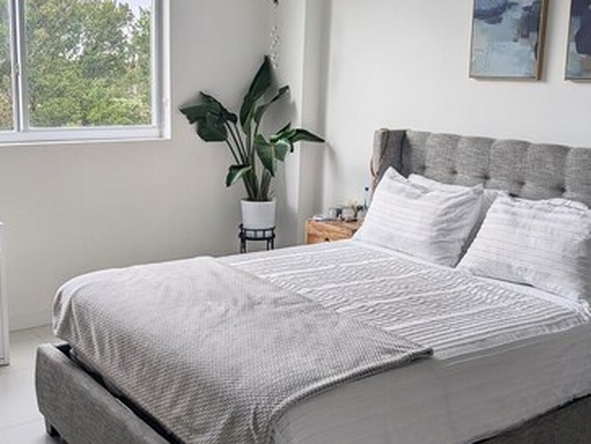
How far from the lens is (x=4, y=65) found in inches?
161

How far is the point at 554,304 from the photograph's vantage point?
2.86 metres

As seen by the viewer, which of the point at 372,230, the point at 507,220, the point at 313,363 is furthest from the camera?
the point at 372,230

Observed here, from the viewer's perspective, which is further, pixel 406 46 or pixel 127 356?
pixel 406 46

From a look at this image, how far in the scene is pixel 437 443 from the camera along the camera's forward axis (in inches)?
86.4

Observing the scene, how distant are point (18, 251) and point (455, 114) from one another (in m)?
2.66

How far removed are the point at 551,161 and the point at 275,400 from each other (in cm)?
212

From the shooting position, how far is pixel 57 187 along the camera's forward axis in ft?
14.1

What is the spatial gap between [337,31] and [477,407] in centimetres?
303

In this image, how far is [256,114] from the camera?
4853 millimetres

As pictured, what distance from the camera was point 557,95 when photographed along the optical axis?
3555 mm

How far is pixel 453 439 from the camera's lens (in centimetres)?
224

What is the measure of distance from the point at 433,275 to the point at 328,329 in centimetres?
98

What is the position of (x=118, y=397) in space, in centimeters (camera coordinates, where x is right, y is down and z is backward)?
(-65, 64, -258)

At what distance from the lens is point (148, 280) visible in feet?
9.57

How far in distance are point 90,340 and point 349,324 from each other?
0.98 metres

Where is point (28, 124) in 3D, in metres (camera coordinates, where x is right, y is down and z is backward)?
(-1.61, -0.59, -4.23)

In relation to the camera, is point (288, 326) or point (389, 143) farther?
point (389, 143)

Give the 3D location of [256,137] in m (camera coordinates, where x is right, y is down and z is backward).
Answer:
(-0.26, -0.56, -4.75)

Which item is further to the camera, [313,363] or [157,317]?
[157,317]

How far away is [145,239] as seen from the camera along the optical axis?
15.6 ft

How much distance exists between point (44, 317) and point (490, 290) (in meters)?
2.72

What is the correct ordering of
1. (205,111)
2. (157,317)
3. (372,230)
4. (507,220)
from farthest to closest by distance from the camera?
1. (205,111)
2. (372,230)
3. (507,220)
4. (157,317)
